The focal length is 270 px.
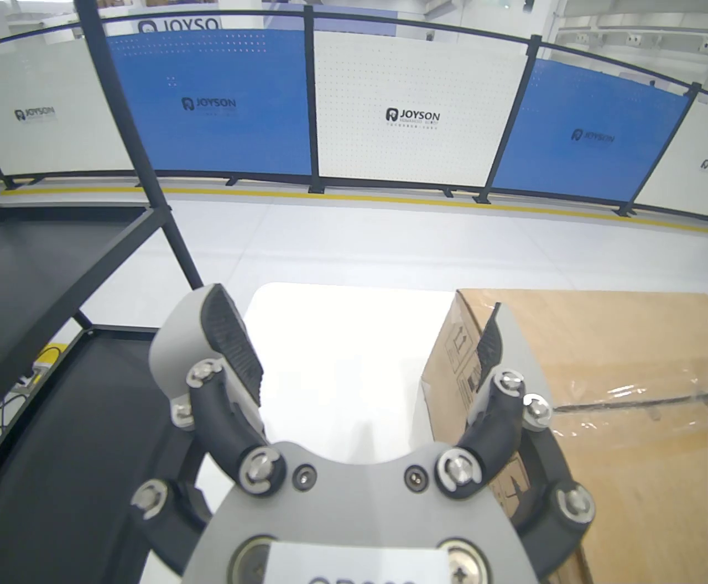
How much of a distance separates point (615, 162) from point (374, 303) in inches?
118.61

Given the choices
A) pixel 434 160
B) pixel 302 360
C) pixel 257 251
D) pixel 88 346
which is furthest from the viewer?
pixel 434 160

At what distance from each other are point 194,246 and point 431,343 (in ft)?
5.595

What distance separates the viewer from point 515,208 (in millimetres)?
2307

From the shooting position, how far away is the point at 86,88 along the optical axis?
1.663 m

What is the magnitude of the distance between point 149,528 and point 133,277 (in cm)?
177.1

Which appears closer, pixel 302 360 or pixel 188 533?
pixel 188 533

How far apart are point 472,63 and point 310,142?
1252 mm

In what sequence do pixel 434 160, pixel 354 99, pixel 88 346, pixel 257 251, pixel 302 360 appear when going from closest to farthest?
1. pixel 302 360
2. pixel 88 346
3. pixel 257 251
4. pixel 354 99
5. pixel 434 160

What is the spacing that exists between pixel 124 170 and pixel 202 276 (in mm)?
1606

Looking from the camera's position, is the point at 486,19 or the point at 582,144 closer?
the point at 486,19

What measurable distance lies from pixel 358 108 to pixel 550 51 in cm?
139.6

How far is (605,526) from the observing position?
4.40 inches

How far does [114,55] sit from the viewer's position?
5.148 feet

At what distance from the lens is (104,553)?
0.354 m

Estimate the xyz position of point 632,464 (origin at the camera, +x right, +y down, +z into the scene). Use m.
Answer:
(0.153, 0.097, 0.132)

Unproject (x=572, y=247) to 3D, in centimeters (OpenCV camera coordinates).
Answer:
(158.7, -33.6, 192.2)

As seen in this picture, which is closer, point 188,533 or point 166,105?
point 188,533

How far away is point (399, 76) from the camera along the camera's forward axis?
1.745m

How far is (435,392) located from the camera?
28.9 cm

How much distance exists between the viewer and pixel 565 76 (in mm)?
1718

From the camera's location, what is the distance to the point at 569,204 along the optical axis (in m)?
2.481

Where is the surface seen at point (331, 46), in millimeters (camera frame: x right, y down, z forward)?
(-193, -1586, 1626)
